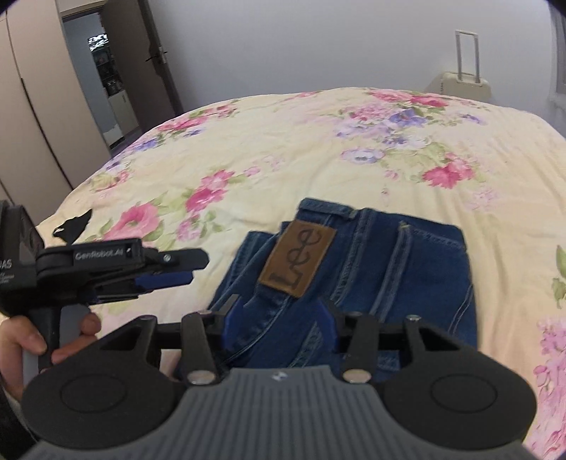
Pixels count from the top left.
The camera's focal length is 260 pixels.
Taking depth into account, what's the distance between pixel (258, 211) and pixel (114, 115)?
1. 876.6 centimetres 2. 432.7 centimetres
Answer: 2
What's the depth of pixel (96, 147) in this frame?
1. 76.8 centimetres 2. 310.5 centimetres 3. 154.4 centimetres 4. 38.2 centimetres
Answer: 3
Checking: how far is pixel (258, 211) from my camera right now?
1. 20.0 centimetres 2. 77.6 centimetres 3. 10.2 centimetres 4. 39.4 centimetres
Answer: 4
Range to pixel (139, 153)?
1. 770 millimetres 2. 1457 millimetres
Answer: 1
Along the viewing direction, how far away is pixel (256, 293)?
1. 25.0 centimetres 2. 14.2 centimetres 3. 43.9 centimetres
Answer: 1
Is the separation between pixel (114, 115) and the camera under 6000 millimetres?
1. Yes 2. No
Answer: 1
